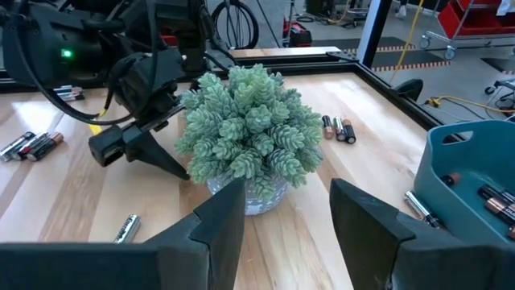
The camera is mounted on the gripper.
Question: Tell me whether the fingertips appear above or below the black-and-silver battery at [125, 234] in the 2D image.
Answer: above

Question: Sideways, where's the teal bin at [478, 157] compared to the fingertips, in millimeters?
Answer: right by 269 mm

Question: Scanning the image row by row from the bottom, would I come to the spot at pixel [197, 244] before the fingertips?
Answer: yes

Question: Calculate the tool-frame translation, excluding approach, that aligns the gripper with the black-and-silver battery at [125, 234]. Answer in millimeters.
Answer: left by 140 mm, then down by 111 mm

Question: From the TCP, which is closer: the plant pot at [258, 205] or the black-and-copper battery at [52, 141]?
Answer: the plant pot

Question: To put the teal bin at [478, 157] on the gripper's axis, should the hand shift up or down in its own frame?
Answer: down

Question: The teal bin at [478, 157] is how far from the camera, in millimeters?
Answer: 333 mm

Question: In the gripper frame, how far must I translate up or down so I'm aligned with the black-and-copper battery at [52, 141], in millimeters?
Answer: down by 62 mm

